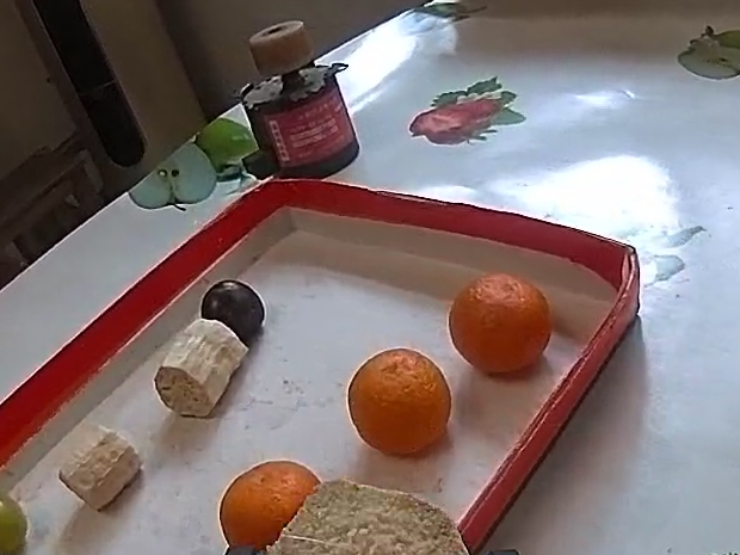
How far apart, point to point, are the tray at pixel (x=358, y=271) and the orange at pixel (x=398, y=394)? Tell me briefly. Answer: 11.6cm
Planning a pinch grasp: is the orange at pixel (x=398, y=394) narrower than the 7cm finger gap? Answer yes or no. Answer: yes
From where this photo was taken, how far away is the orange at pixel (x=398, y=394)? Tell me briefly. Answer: Estimated at 23.7cm.
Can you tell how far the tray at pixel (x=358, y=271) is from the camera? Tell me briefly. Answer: Around 33.7cm.
